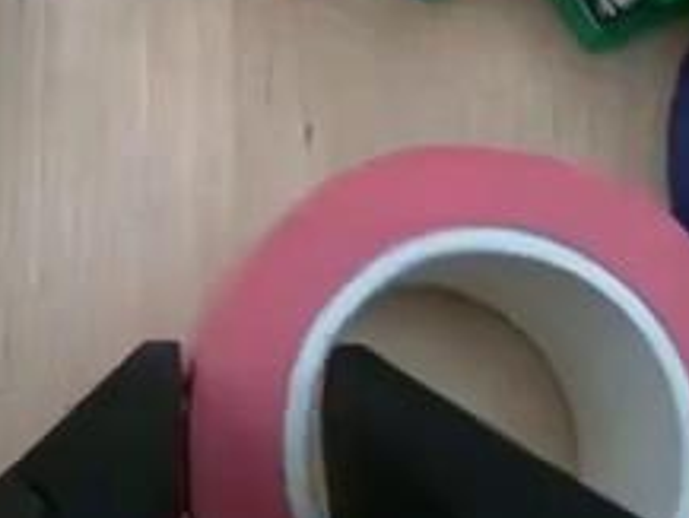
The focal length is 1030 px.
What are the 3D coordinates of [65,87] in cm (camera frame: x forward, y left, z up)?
(12.5, 3.5, 2.2)

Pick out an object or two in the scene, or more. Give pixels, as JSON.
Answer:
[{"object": "pink tape roll", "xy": [490, 411]}]

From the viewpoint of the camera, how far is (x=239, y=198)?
0.13 m

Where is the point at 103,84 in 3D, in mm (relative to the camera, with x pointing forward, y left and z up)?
(126, 30, 22)

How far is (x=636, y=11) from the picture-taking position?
136mm

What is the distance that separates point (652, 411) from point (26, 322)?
0.230 feet

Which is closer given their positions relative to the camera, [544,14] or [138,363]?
[138,363]

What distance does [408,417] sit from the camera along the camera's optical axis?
8.8cm

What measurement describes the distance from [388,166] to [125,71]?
0.04 m

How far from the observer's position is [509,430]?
129 mm

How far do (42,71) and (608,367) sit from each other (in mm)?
75

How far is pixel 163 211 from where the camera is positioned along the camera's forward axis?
0.410ft

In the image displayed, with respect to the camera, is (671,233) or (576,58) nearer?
(671,233)

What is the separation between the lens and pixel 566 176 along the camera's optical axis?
0.382 feet

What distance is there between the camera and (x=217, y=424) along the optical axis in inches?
4.02

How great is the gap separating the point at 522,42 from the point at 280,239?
0.05 m

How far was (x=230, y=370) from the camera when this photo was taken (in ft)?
0.34
